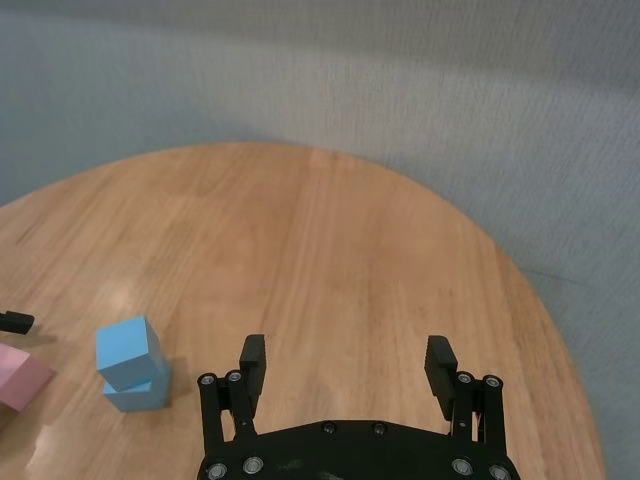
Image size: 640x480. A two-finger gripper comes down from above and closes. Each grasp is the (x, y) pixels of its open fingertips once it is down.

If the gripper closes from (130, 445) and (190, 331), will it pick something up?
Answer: No

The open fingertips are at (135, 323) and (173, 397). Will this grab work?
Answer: Yes

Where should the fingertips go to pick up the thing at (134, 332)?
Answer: [[88, 405], [178, 334]]

